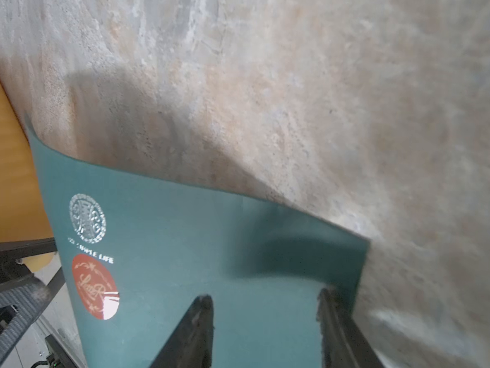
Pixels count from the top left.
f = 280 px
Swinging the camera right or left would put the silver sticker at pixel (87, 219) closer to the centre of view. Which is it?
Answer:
left
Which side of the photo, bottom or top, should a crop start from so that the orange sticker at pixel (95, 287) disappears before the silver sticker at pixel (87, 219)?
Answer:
bottom
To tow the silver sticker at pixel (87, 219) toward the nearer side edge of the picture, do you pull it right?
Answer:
no
